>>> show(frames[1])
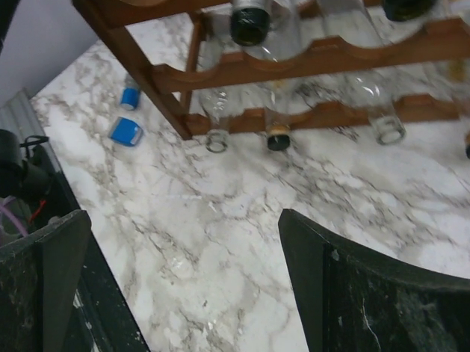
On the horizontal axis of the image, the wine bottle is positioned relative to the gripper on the right.
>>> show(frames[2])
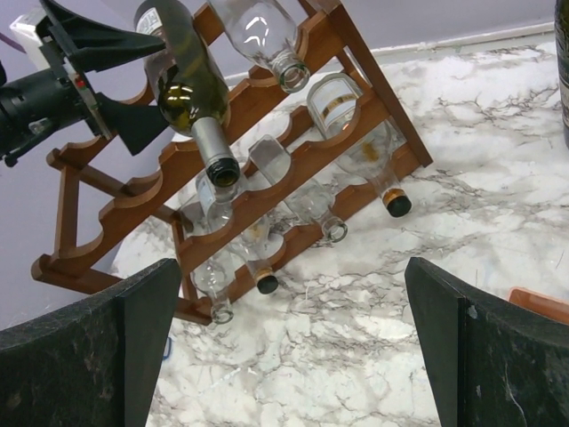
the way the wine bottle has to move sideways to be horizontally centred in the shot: right.
